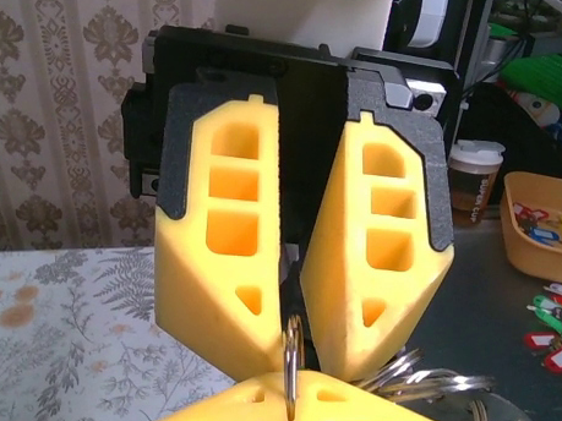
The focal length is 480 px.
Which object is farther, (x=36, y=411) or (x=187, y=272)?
(x=36, y=411)

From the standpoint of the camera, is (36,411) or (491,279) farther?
(491,279)

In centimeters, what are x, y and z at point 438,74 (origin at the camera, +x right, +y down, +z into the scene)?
(5.1, -4.4, 15.3)

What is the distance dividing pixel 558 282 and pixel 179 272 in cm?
73.9

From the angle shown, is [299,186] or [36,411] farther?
[36,411]

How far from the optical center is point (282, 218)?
6.45 inches

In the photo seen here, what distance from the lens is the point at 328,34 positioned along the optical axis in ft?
0.475

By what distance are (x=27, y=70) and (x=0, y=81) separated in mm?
40

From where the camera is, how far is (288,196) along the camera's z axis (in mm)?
160

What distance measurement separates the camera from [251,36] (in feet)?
0.478

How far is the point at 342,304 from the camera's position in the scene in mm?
99

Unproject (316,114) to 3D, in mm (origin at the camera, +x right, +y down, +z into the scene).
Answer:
(10, -28, 141)

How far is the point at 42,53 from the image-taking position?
0.616 m

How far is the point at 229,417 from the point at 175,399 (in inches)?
18.64

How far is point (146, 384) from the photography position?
51.4 centimetres

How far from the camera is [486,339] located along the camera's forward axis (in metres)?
0.600

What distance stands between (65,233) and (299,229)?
696 millimetres
